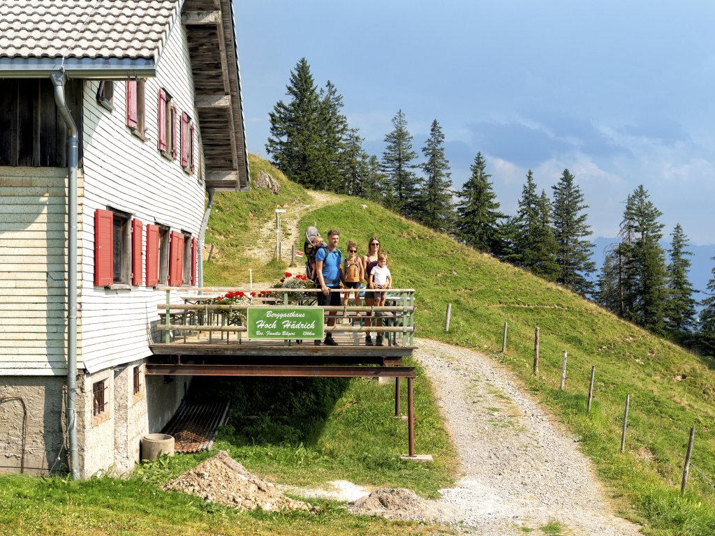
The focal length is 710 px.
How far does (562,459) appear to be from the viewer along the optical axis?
17062mm

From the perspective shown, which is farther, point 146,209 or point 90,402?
point 146,209

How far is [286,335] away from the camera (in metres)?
14.9

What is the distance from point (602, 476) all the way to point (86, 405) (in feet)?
36.3

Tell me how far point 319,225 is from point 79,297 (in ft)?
135

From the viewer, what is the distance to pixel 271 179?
2349 inches

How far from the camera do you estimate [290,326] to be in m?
14.9

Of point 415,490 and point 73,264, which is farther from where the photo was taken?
point 415,490

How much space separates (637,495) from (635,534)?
8.22ft

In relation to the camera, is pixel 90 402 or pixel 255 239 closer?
pixel 90 402

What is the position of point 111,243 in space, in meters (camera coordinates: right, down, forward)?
(-4.29, -0.42, 12.36)

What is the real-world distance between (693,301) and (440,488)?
72.8 m

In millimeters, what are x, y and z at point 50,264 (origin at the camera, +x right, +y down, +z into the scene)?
(-4854, -61, 11219)

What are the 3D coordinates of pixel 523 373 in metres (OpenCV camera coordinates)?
(6.01, 3.81, 25.72)

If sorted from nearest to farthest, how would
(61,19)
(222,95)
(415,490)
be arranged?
(61,19) < (415,490) < (222,95)

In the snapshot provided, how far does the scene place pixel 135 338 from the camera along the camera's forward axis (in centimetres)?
1412

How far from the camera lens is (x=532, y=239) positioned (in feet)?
262

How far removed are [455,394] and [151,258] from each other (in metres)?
11.2

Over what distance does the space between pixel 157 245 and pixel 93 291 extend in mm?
4384

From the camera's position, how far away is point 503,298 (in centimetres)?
4819

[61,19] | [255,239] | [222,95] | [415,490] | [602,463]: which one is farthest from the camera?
[255,239]

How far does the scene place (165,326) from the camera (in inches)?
600

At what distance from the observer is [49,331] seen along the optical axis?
11195 millimetres
